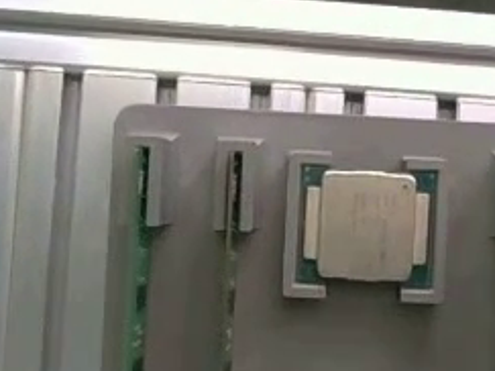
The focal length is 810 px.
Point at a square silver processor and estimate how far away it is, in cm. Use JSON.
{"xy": [369, 206], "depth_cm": 32.0}
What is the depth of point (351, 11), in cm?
34.4
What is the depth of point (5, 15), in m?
0.340
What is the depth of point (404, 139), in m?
0.336
